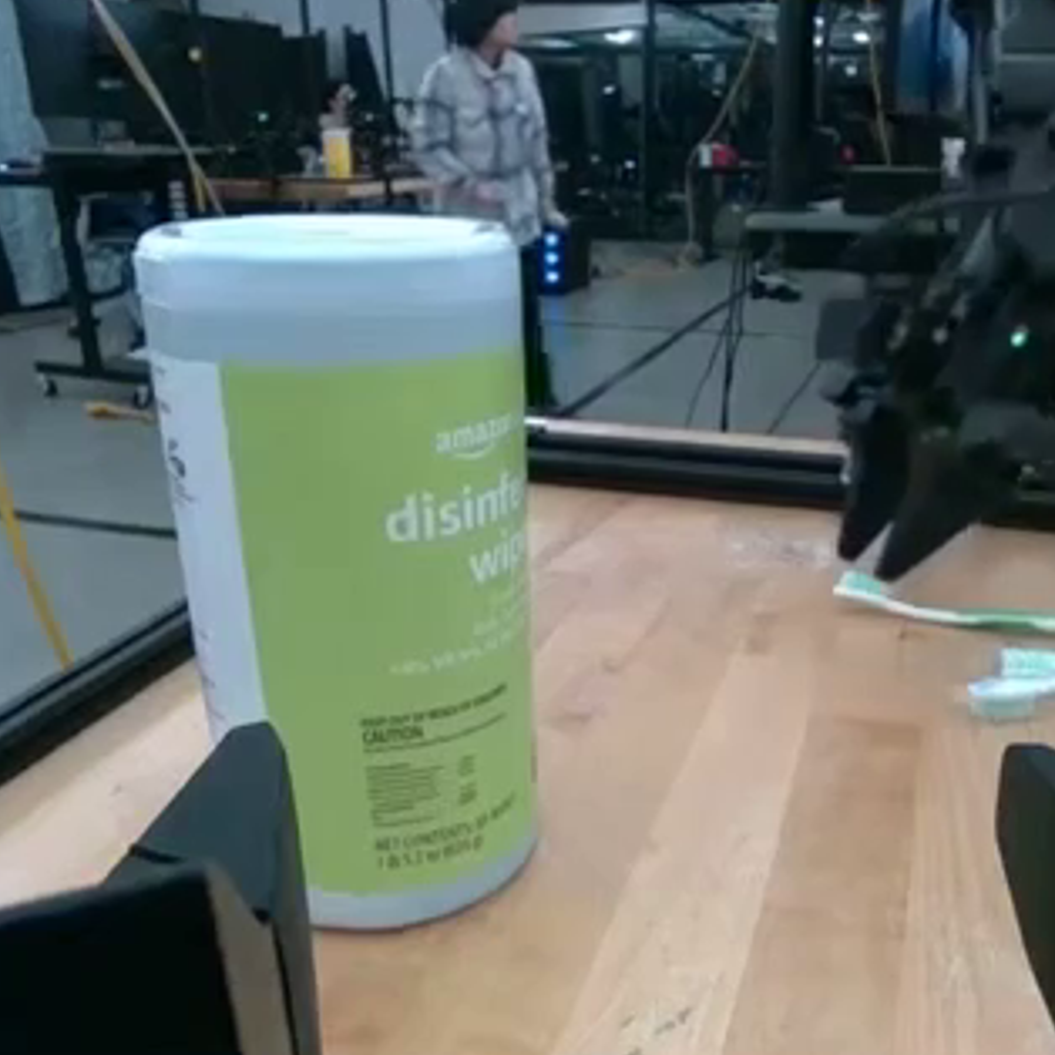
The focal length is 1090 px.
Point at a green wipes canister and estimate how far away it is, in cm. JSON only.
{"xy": [330, 324], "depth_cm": 27.2}
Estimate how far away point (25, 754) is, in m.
0.430
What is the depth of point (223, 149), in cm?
411.3
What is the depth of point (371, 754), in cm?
32.5
